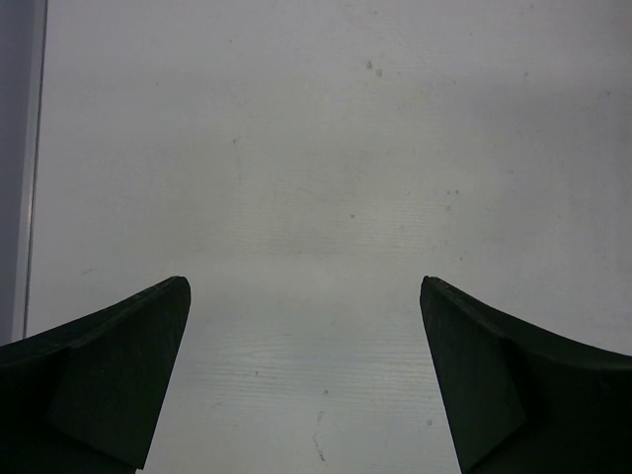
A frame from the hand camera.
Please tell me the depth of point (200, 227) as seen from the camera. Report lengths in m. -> Roughly 0.336 m from the viewpoint.
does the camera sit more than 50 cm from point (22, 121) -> no
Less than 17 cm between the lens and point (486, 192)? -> no
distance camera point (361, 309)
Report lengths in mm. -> The depth is 331 mm.
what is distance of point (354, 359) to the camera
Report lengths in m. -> That's 0.329 m.
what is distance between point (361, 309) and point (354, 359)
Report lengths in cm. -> Close to 4.3 cm.
